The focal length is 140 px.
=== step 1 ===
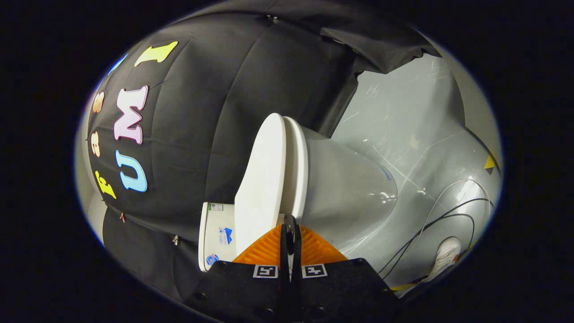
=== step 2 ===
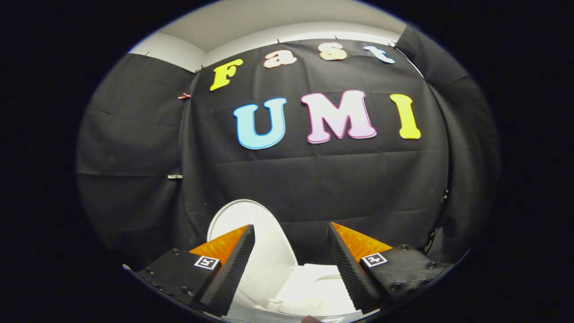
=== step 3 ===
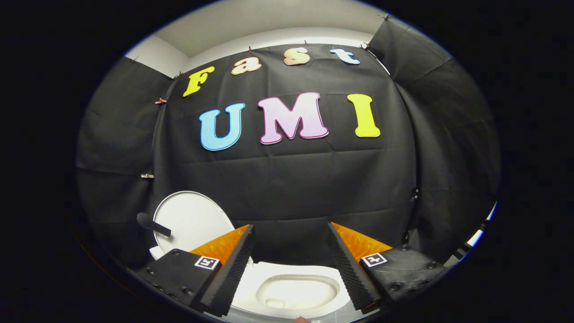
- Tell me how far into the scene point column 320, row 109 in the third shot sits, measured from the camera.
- 71.7 cm
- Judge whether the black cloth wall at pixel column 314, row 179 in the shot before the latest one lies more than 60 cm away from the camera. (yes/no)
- yes
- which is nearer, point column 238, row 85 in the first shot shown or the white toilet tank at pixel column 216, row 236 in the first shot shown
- the white toilet tank at pixel column 216, row 236 in the first shot shown
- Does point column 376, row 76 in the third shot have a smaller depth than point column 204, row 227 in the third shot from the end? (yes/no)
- no
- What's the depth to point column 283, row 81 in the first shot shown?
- 67.5 cm
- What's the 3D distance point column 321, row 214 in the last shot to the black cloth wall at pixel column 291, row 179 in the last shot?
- 27.1 cm
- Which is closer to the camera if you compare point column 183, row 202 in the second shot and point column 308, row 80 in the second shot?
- point column 308, row 80 in the second shot
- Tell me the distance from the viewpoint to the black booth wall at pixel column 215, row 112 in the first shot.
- 61.0 cm
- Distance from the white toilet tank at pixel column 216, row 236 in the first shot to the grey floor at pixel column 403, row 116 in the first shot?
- 97.0 cm
